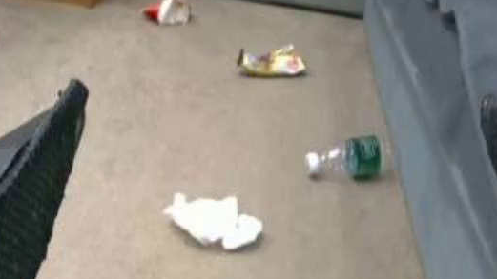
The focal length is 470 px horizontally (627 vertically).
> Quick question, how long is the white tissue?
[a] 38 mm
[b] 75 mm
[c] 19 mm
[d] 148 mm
d
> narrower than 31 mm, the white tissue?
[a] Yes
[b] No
b
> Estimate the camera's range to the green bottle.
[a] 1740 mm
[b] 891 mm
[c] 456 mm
b
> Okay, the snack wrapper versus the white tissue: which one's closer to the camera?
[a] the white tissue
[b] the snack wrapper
a
